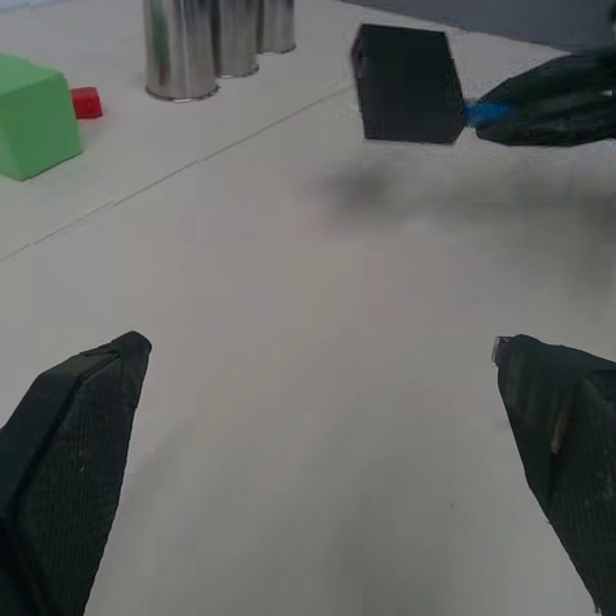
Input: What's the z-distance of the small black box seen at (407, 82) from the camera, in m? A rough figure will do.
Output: 0.24 m.
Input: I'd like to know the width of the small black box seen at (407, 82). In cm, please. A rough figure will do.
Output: 5 cm.
